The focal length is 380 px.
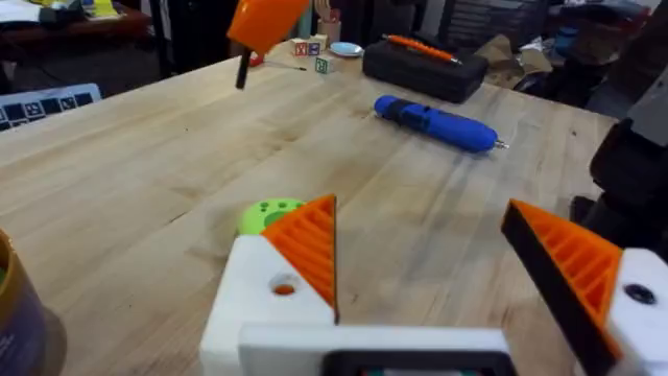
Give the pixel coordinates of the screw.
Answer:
[243, 71]

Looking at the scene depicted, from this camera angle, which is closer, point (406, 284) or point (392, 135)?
point (406, 284)

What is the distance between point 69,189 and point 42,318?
0.22 m

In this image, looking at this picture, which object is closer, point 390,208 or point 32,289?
point 32,289

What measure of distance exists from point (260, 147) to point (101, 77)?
2.81m

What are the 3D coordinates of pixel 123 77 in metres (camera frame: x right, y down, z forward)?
(-1.526, -0.838, 2.795)

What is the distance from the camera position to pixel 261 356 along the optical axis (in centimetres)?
9.1

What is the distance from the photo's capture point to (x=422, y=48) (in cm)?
80.6

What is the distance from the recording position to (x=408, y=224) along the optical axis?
17.69 inches

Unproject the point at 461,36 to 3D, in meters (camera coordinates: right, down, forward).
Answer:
(0.554, -0.660, 1.610)

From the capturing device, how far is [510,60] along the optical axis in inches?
57.53

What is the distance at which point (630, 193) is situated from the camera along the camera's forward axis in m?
0.34

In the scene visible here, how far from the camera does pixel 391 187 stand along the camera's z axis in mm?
506

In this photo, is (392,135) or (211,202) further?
(392,135)

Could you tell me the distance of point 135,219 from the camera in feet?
1.34

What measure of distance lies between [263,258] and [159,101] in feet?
1.98

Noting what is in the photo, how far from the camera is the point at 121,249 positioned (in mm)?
373

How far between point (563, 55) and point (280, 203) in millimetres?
1727
